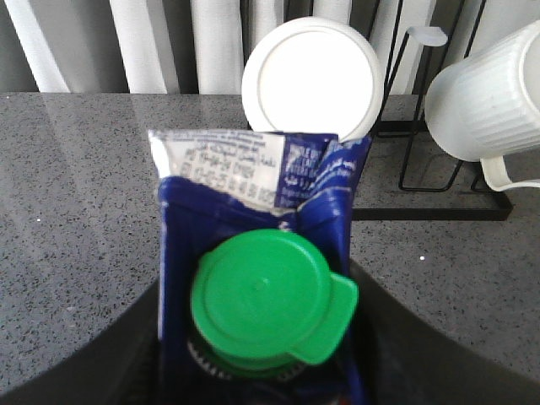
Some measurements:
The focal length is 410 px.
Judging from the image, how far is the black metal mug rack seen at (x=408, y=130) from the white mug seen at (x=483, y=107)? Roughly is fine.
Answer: 0.18 m.
